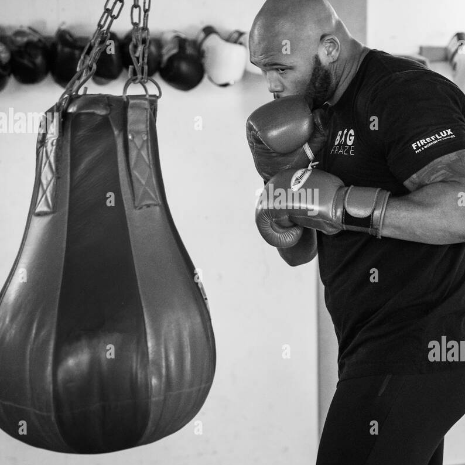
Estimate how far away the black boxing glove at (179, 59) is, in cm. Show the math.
Edge pixels: (181, 34), (181, 91)
Real size ≈ 19.7 cm
Apparent size = 91 - 34 = 57 px
Focal length ≈ 690 px
Distance from the camera = focal length × real size / apparent size = 690 × 19.7 / 57 = 238.5 cm
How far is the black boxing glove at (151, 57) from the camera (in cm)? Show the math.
Edge pixels: (151, 36), (151, 76)
Real size ≈ 14.1 cm
Apparent size = 76 - 36 = 40 px
Distance from the camera = focal length × real size / apparent size = 690 × 14.1 / 40 = 243.2 cm
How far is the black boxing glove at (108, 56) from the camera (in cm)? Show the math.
Edge pixels: (118, 37), (96, 84)
Real size ≈ 17.6 cm
Apparent size = √((118 - 96)² + (84 - 37)²) = 52 px
Distance from the camera = focal length × real size / apparent size = 690 × 17.6 / 52 = 233.5 cm
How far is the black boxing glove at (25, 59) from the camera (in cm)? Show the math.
Edge pixels: (27, 27), (27, 84)
Real size ≈ 19.3 cm
Apparent size = 84 - 27 = 57 px
Distance from the camera = focal length × real size / apparent size = 690 × 19.3 / 57 = 233.6 cm
